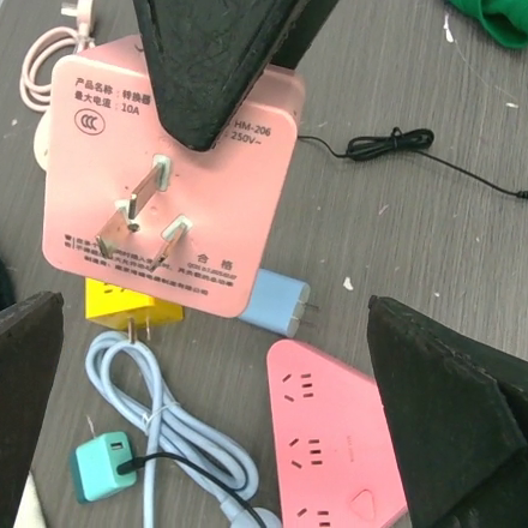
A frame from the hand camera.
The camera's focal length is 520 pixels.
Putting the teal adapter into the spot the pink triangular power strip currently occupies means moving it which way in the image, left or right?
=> right
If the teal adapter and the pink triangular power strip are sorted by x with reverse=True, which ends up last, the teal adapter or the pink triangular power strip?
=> the teal adapter
